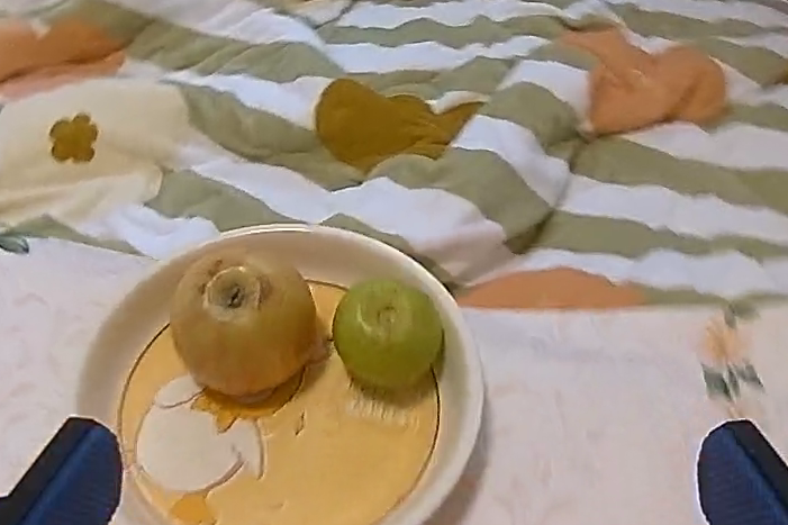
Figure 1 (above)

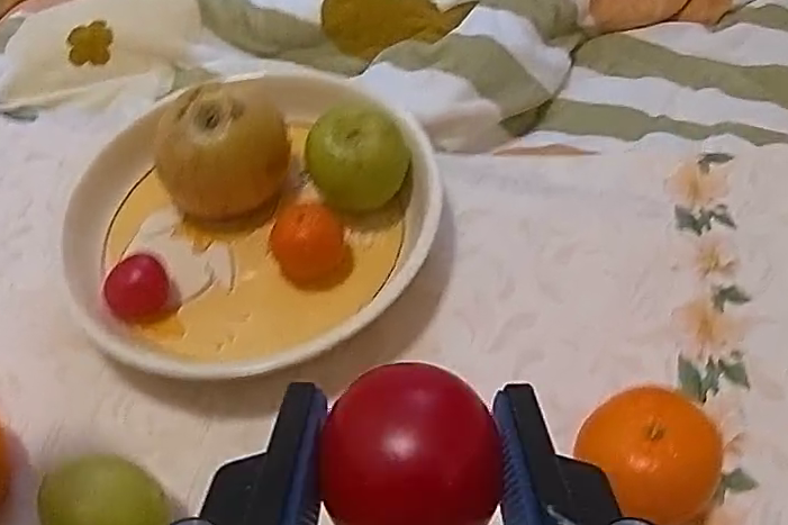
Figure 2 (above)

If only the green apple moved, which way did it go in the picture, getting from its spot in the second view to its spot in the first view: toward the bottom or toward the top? toward the bottom
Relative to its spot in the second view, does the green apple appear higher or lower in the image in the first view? lower
